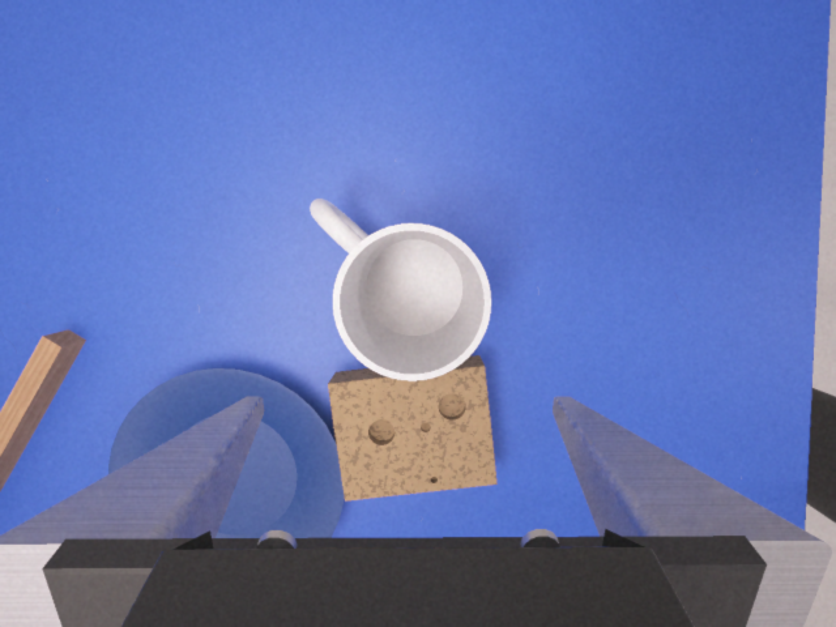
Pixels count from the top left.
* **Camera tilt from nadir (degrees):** 8°
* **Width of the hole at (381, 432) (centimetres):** 1.6 centimeters
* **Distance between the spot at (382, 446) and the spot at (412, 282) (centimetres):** 10.0 centimeters
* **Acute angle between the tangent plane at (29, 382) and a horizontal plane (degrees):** 0°
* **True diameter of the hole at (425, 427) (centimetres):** 0.6 centimeters
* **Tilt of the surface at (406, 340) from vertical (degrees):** 5°
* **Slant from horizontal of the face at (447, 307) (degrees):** 1°
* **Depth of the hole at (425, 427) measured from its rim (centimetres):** 0.3 centimeters
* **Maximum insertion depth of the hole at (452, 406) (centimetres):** 0.6 centimeters
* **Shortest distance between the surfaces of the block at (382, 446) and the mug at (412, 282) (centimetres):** 1.3 centimeters
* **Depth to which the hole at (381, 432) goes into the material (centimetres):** 0.8 centimeters
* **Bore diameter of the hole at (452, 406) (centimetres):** 1.6 centimeters
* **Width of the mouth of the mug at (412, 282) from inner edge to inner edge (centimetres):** 6.7 centimeters
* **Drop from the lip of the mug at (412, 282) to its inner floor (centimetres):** 8.1 centimeters
